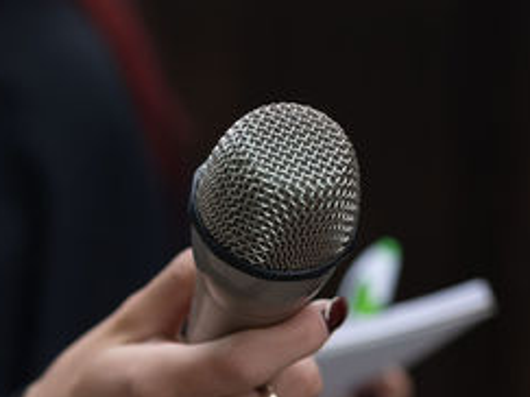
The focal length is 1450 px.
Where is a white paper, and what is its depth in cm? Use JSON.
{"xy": [398, 339], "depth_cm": 55.9}
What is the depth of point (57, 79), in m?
0.81
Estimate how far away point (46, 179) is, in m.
0.79
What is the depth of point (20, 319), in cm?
77.3
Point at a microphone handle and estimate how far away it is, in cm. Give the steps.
Pixel: (241, 297)
Edge pixels: (193, 297), (315, 295)
Apparent span = sqrt((315 - 193)**2 + (297 - 295)**2) = 122 px
Physical span ~ 3.5 cm
Distance = focal length * physical span / apparent span = 1450 * 3.5 / 122 = 41.6 cm
